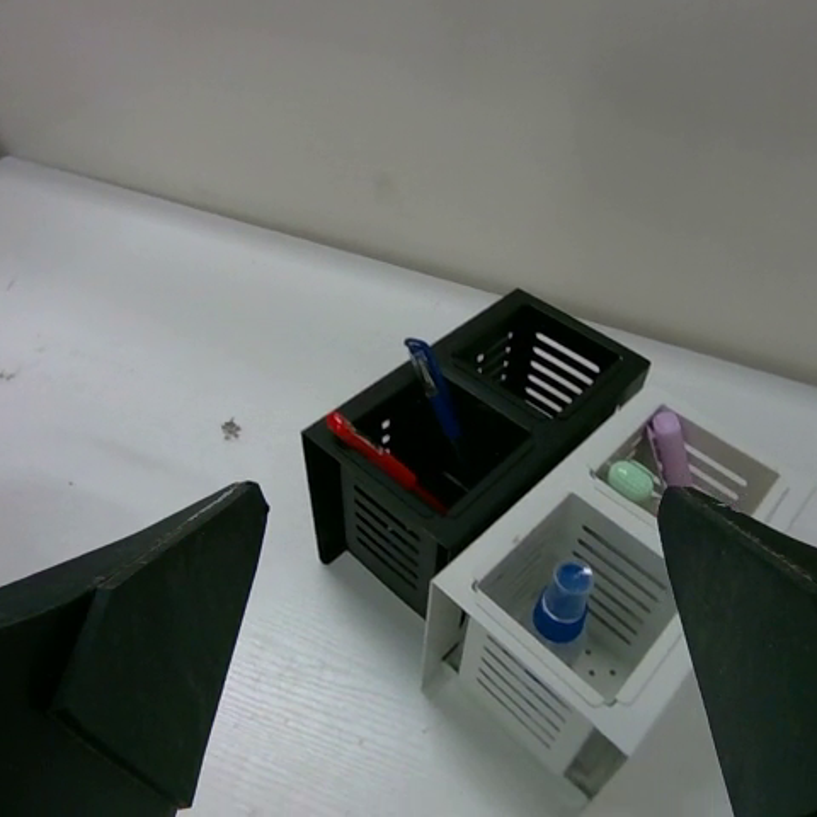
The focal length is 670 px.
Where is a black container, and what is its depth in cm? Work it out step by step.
Location: (537, 378)
Edge pixels: (326, 562), (563, 313)
Apparent size = √((563 − 326)² + (562 − 313)²) = 344 px
Physical size ≈ 22.3 cm
Depth = focal length × physical size ÷ apparent size = 670 × 22.3 ÷ 344 = 43.4 cm
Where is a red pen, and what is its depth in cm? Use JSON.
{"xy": [344, 429], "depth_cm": 34.2}
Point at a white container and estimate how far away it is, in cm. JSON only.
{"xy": [582, 715], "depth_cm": 25.9}
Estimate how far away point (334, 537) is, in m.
0.428
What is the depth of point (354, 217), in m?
0.665
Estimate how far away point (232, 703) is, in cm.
37.3
